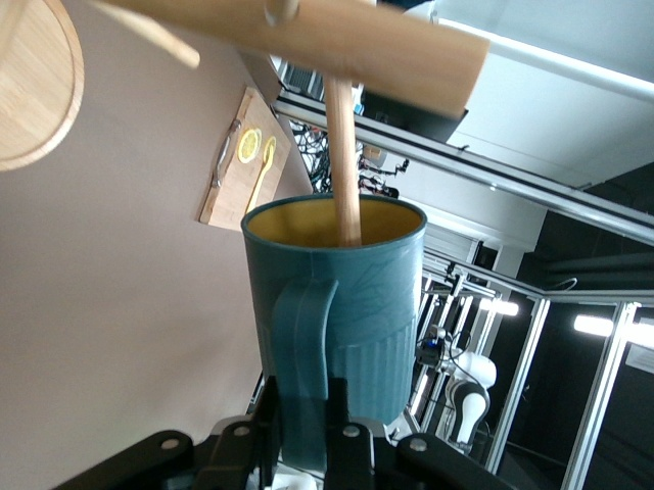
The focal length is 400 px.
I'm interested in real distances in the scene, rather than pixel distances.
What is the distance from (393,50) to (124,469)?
0.135 meters

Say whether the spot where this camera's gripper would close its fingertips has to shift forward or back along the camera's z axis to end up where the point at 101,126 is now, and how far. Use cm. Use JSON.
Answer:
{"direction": "forward", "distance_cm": 20.8}

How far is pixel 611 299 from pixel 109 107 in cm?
152.7

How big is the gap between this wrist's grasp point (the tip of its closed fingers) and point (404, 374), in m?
0.043

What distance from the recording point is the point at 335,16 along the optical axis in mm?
117

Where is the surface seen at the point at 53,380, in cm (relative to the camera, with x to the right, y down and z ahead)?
(-30.7, 14.5, 43.5)

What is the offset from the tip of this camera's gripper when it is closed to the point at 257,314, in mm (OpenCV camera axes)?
(-20, -35, 0)

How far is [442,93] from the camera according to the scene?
0.396ft

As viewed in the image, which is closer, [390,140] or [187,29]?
[187,29]

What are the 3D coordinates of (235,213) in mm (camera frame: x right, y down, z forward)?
(-180, -68, 754)

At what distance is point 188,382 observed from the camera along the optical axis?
90.2 cm

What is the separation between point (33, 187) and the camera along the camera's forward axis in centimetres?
32.4

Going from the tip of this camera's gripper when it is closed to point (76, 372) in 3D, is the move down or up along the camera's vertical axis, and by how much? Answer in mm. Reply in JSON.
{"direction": "down", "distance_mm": 85}

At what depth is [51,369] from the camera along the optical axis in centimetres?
42.6

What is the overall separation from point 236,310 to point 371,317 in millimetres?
998

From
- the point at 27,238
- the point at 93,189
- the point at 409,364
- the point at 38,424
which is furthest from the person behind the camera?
the point at 38,424

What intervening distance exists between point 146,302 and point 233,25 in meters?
0.533

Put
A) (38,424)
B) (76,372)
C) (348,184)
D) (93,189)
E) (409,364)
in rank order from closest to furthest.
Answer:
1. (348,184)
2. (409,364)
3. (93,189)
4. (38,424)
5. (76,372)

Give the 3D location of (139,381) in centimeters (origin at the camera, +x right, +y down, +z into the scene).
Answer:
(-31.4, 21.7, 64.8)

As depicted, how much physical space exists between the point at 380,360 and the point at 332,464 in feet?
0.205

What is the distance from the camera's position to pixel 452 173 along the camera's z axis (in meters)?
0.744

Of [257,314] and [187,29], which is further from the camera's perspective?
[257,314]

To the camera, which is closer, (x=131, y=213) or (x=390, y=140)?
(x=131, y=213)

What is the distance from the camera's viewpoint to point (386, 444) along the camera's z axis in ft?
0.386

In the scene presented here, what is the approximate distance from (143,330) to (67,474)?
20.7 cm

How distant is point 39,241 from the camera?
34.9 centimetres

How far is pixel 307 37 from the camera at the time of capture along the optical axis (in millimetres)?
120
